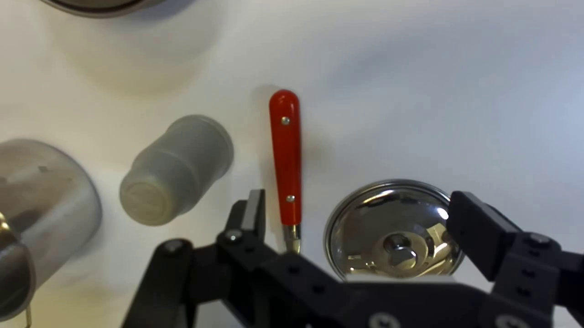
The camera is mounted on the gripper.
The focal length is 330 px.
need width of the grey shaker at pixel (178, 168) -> 3.7 cm
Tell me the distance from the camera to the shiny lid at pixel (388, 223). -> 21.6 cm
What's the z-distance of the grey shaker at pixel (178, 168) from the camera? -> 16.5 cm
